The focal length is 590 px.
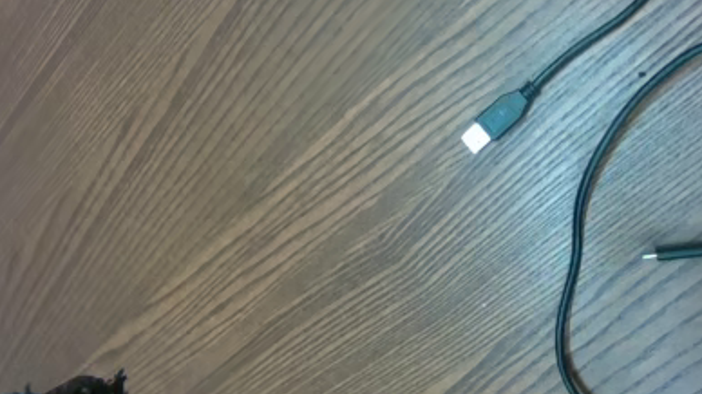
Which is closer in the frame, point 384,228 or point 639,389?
point 639,389

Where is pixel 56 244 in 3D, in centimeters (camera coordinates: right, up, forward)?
(-24.1, -4.0, 51.1)

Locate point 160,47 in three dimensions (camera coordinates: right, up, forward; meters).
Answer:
(-0.136, 0.108, 0.440)

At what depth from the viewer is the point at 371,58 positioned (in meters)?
0.35

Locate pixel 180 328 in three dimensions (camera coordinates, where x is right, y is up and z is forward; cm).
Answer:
(-12.4, -9.6, 44.6)

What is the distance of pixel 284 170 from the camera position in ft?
1.28

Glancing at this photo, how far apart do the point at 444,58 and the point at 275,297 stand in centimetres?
19.1

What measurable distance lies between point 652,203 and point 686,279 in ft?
0.13

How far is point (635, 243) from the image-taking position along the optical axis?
0.928 feet

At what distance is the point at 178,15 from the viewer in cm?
43.0

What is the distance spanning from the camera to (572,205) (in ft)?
0.98

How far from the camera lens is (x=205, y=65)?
0.42 meters

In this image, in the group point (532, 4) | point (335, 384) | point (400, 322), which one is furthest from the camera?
point (335, 384)

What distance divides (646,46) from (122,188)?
0.38 metres

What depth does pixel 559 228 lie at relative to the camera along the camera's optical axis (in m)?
0.30

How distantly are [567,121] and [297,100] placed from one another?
0.560ft

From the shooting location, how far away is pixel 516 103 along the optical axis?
0.30m

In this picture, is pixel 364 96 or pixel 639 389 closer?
pixel 639 389

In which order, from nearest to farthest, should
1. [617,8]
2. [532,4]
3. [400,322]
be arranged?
[617,8]
[532,4]
[400,322]

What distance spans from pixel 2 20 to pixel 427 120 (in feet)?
1.33

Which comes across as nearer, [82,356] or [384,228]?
[384,228]

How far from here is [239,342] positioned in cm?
41.7

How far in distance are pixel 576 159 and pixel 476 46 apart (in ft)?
0.27
